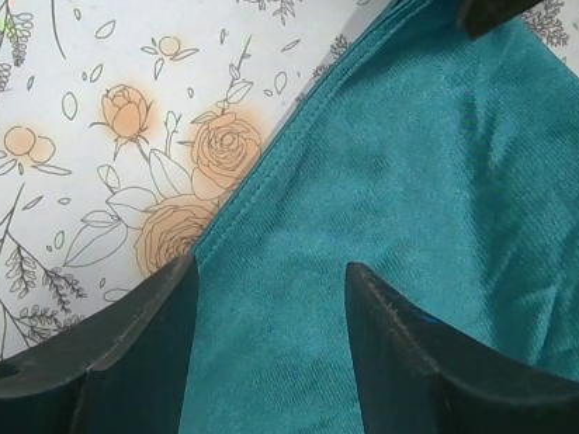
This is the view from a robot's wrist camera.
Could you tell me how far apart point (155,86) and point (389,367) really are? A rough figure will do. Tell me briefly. From point (155,86) to point (389,367) it is 15 centimeters.
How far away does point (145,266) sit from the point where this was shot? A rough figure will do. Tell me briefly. Point (145,266) is at a depth of 20 centimeters.
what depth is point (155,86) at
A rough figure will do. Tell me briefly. The camera is separated from point (155,86) by 20 centimeters.
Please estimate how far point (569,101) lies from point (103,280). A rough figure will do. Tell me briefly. The actual distance between point (569,101) and point (103,280) is close to 20 centimeters.
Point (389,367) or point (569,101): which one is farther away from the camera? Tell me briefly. Of point (389,367) and point (569,101), the camera is farther from point (569,101).
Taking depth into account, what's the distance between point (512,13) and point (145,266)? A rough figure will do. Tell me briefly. The actual distance between point (512,13) and point (145,266) is close to 16 centimeters.
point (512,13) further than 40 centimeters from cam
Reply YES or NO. NO
